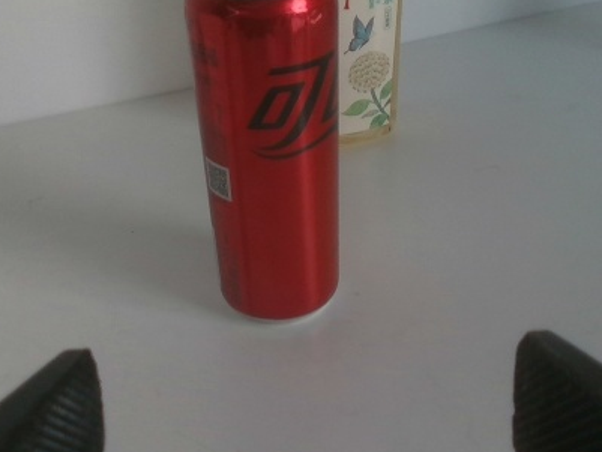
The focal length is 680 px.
Can you tell if the can seen at x=272, y=132 is more than 41 centimeters away from the camera? nope
Can you tell if point x=451, y=149 is more than 20 centimeters away from the camera? yep
Can you tell if point x=227, y=332 is more than 70 centimeters away from the camera? nope
Can you tell if point x=126, y=188 is more than 30 centimeters away from the camera? yep
Can you tell if point x=113, y=421 is more than 60 centimeters away from the camera? nope
Can you tell if point x=382, y=362 is more than 40 centimeters away from the camera? nope
